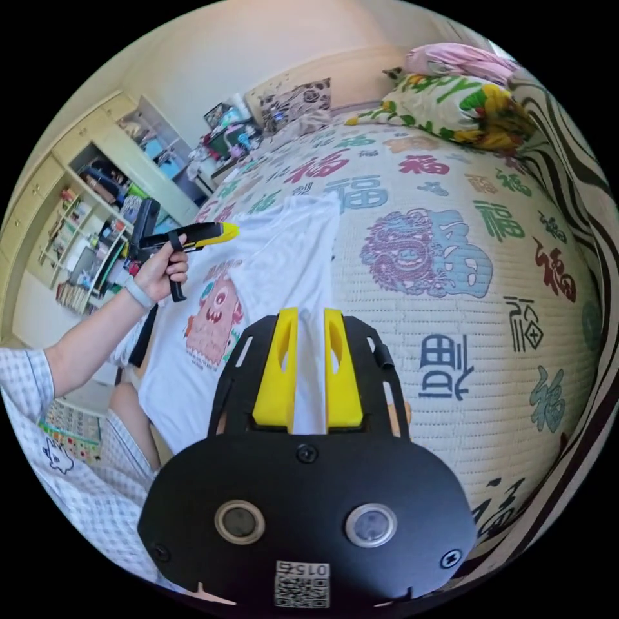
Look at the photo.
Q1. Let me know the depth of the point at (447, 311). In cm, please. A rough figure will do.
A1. ~18 cm

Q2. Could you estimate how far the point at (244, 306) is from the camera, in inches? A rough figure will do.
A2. ~13 in

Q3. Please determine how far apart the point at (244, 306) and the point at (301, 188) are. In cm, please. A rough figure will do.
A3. ~37 cm

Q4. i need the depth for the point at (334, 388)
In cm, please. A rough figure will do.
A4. ~7 cm

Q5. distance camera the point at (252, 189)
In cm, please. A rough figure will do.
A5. ~64 cm

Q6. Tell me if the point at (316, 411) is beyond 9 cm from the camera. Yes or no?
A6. yes

